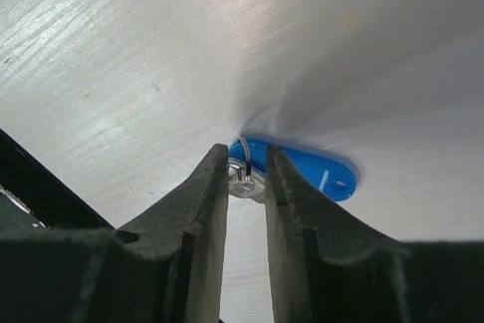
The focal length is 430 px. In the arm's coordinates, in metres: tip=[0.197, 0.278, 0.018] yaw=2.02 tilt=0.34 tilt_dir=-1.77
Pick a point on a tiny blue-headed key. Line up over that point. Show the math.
Tiny blue-headed key: pixel (325, 171)
Going straight down, the gripper lands at: (251, 136)
Offset right in the image ≈ 0.028 m
Offset up in the image ≈ -0.009 m
Image right, in the arm's axes = (cos(yaw), sin(yaw)) = (cos(2.02), sin(2.02)) = (-0.434, 0.901)
Image up, in the arm's axes = (-sin(yaw), cos(yaw)) = (-0.901, -0.434)
Move = offset right · image right + offset up · image up = 0.028 · (-0.434, 0.901) + (-0.009) · (-0.901, -0.434) = (-0.004, 0.029) m
New position = tip + move = (0.197, 0.278) + (-0.004, 0.029) = (0.193, 0.307) m
Length of the move = √((-0.004)² + 0.029²) = 0.029 m
Already lined up (within 0.02 m)? 0.029 ≥ 0.02, so no
